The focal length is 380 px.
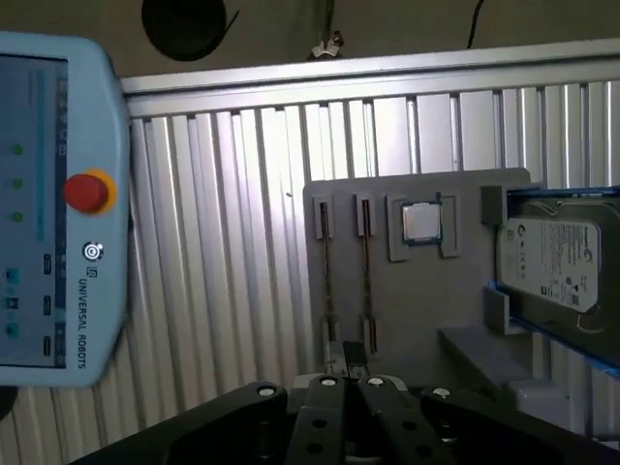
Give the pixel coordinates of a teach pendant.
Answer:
(48, 195)

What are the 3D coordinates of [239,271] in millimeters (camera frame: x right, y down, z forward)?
(-65, 32, 353)

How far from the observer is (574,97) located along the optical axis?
0.34 m

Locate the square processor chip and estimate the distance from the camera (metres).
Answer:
[420, 222], 0.334 metres

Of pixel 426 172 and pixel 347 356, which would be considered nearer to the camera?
pixel 347 356

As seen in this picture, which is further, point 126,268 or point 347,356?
point 126,268

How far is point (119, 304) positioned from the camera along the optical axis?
325 millimetres

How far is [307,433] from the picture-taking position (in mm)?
82

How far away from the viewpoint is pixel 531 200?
291 mm

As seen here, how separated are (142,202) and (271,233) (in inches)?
4.72

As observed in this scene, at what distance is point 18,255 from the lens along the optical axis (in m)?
0.32

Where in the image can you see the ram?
(367, 282)

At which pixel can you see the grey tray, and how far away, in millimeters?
[426,309], 353 millimeters

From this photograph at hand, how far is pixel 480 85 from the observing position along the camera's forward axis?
34.2 cm

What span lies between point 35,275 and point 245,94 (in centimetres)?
23.9

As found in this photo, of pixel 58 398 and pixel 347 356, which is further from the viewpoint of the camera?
pixel 58 398

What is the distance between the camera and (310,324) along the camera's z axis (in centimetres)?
35.9

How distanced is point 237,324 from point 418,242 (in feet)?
0.59

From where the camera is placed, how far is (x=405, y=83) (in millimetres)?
341

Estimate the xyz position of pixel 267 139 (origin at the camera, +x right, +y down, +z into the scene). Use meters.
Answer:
(-0.038, -0.088, 0.343)

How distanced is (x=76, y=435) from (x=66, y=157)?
265 millimetres
